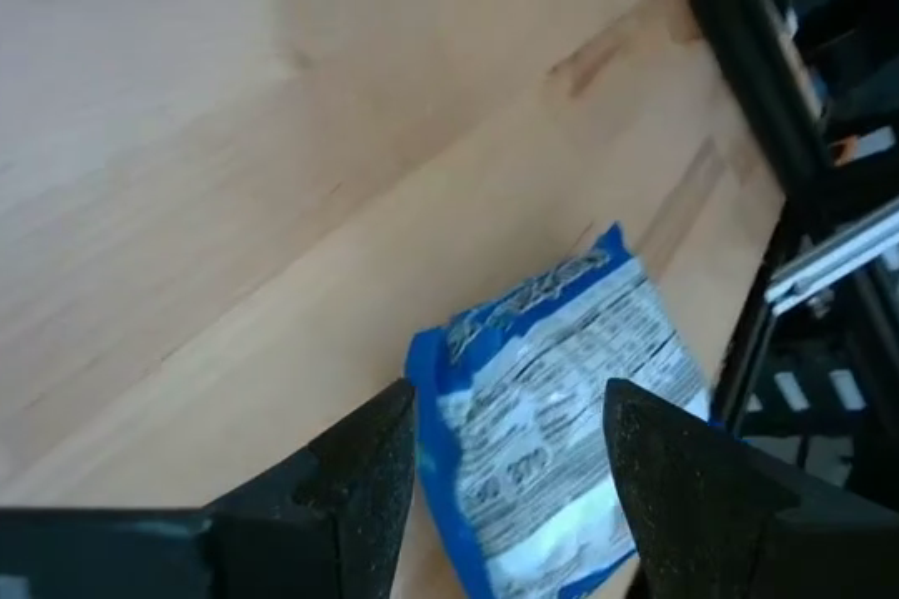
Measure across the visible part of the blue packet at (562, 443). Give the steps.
Real size ≈ 8.9 cm
Edge pixels: (484, 302), (625, 557)
Size in the image = √((625 − 484)² + (557 − 302)²) = 291 px
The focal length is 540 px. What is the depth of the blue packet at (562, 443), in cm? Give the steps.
Distance from the camera = focal length × real size ÷ size in the image = 540 × 8.9 ÷ 291 = 16.5 cm
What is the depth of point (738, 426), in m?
0.30
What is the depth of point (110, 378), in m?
0.12
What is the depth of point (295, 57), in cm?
17.3
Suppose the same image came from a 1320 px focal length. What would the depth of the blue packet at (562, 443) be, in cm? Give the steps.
Distance from the camera = focal length × real size ÷ size in the image = 1320 × 8.9 ÷ 291 = 40.4 cm
